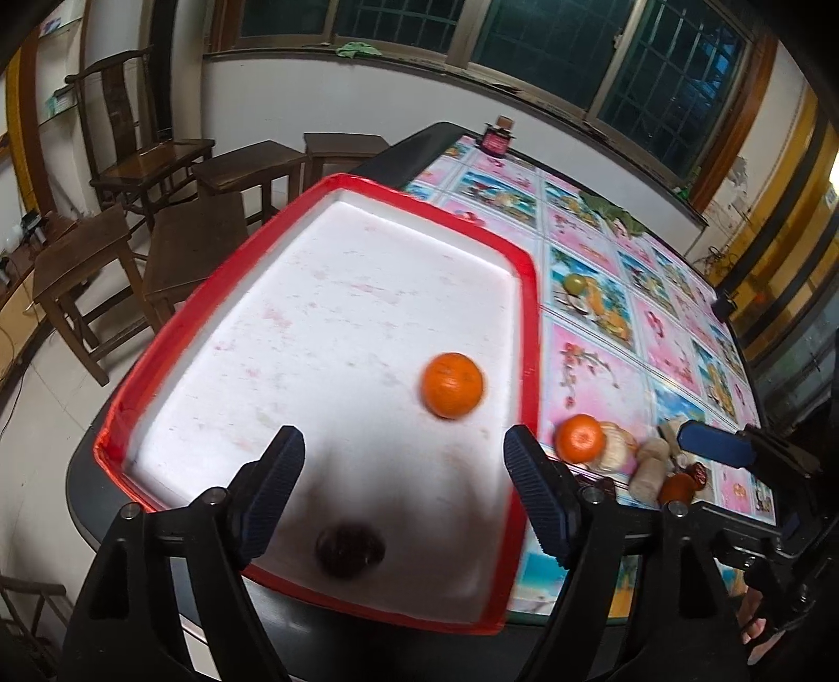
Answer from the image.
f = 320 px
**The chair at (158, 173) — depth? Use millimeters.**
Its depth is about 778 mm.

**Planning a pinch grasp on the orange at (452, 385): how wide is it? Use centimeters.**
3.6 cm or so.

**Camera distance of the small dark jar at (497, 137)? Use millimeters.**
Somewhere near 538 mm.

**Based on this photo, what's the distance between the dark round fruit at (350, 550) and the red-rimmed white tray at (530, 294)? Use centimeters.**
approx 23.2 cm

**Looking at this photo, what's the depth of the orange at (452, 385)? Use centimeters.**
16.7 cm or so.

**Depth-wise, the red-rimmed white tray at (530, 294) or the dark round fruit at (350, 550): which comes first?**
That would be the dark round fruit.

